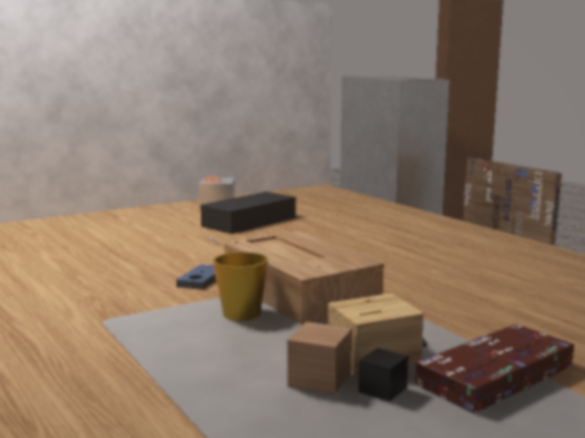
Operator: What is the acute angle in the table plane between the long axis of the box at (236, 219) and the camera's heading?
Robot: 43°
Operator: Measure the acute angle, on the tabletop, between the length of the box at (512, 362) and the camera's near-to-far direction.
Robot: 54°
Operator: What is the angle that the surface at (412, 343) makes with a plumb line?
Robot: 0°
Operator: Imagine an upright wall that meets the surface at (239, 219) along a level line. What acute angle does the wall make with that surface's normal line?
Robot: 90°
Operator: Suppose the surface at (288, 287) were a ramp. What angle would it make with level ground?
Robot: 90°
